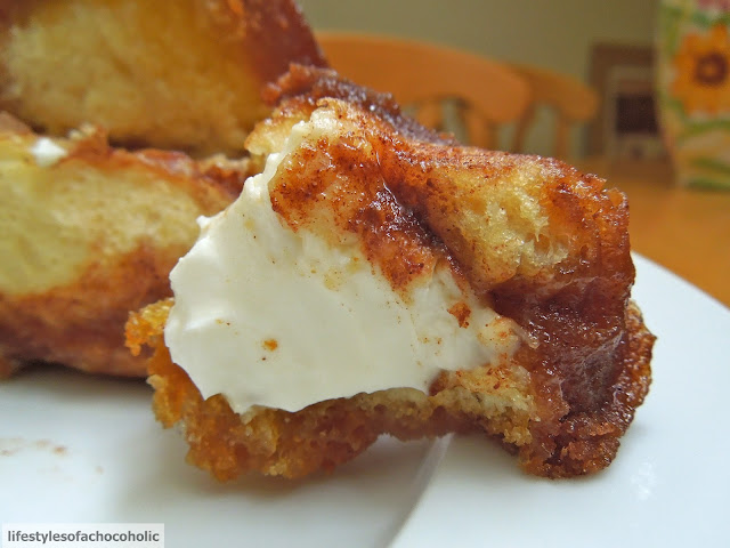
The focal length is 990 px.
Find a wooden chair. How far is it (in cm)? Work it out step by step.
Position in the image: (431, 80)
Edge pixels: (317, 39), (525, 112)
Size in pixels = √((525 - 317)² + (112 - 39)²) = 220 px
Physical size ≈ 36.0 cm
Depth = focal length · physical size / size in pixels = 990 · 36.0 / 220 = 162.0 cm
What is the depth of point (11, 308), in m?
0.723
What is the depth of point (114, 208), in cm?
71.7
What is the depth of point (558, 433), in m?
0.603
